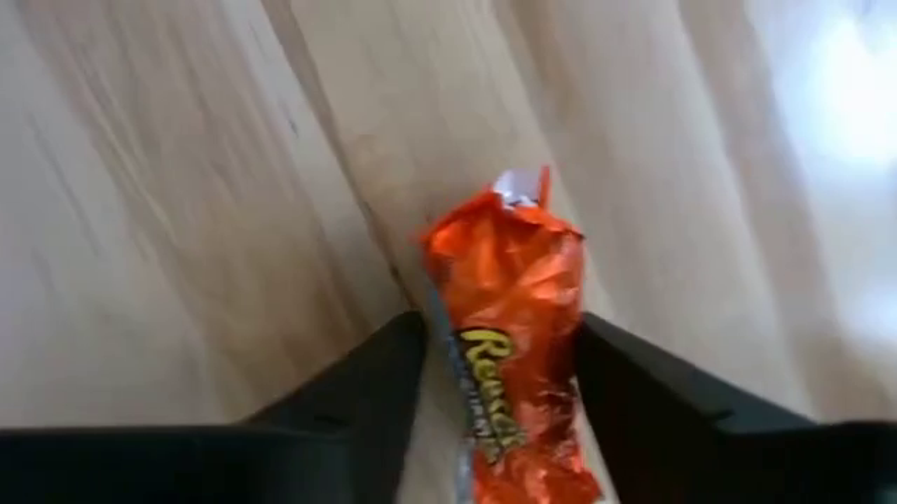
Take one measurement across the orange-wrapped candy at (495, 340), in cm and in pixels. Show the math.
Actual size ≈ 2.4 cm
Edge pixels: (448, 344), (575, 334)
Size in the image = √((575 - 448)² + (344 - 334)²) = 127 px
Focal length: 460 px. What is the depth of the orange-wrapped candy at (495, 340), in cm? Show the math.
Depth = focal length × actual size / size in the image = 460 × 2.4 / 127 = 8.7 cm
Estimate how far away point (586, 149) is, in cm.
9.4
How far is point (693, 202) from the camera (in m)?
0.100
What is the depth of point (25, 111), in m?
0.077
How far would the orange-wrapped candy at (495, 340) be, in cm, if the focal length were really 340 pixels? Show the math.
Depth = focal length × actual size / size in the image = 340 × 2.4 / 127 = 6.4 cm
